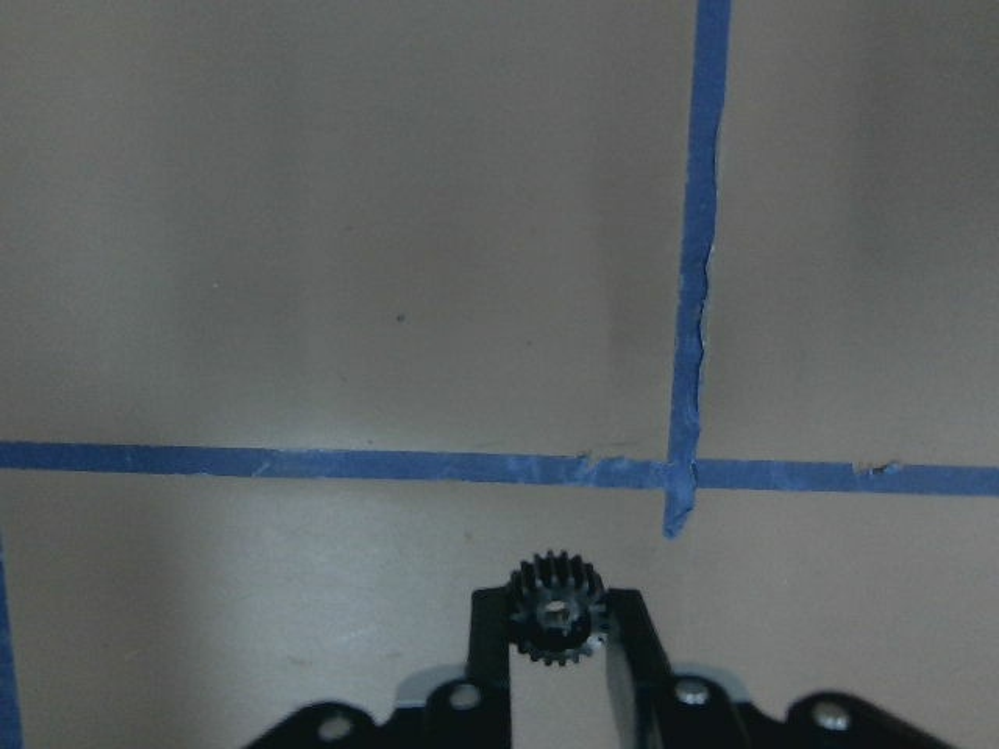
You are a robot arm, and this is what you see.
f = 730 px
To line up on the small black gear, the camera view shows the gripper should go up.
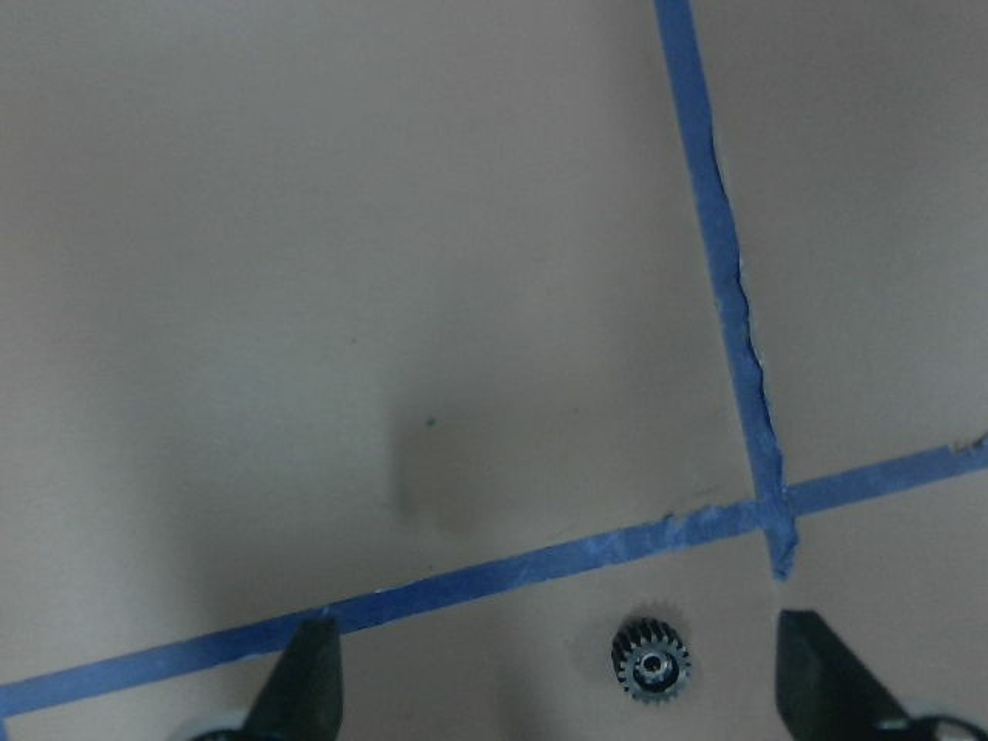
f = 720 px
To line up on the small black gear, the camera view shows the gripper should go down.
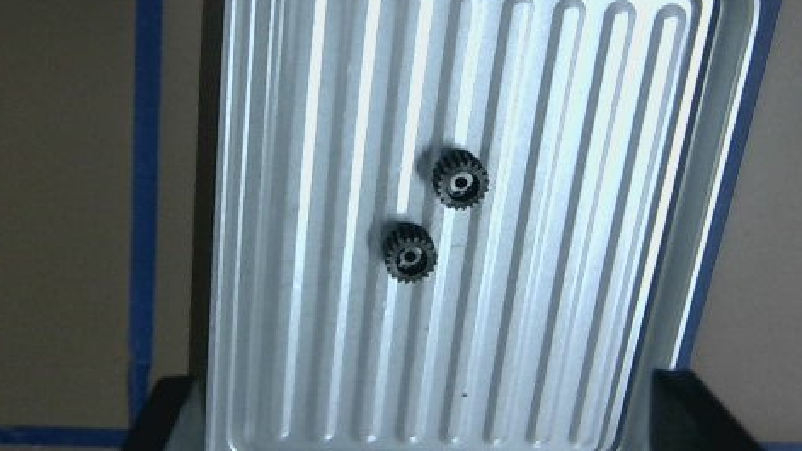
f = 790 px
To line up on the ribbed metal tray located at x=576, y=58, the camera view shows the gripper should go up.
